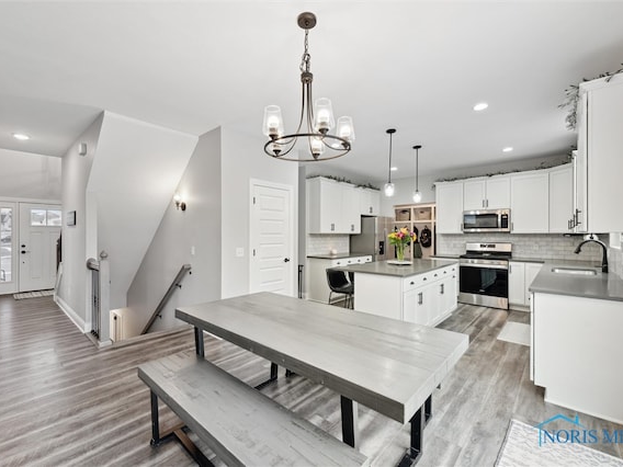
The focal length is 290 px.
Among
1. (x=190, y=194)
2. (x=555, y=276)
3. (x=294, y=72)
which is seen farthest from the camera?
(x=190, y=194)

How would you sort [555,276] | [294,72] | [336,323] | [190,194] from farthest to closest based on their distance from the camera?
[190,194] > [555,276] > [294,72] > [336,323]

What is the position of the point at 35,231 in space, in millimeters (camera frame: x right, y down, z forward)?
(-6219, -34, 6440)

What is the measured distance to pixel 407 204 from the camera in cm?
722

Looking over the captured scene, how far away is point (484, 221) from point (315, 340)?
551cm

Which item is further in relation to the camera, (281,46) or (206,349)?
(206,349)

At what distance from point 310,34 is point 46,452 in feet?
10.7

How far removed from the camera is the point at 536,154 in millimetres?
5368

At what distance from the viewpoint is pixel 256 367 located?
116 inches

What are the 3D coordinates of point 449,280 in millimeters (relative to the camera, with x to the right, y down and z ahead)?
(2226, 759, 4825)

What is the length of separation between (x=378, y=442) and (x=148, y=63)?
133 inches

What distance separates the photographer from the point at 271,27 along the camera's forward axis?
2004mm

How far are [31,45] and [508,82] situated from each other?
4.01 metres

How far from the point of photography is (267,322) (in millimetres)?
1929

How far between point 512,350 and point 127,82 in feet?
16.6

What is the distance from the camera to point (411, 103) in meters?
3.24

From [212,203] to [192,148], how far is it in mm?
1042

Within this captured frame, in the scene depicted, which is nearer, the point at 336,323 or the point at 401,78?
the point at 336,323

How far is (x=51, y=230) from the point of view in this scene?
6671mm

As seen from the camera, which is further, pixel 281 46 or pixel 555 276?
pixel 555 276

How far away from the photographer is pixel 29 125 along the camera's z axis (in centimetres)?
368

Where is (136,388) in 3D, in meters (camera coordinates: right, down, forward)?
(-1.53, 1.36, 2.52)

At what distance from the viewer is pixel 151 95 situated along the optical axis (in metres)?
3.00
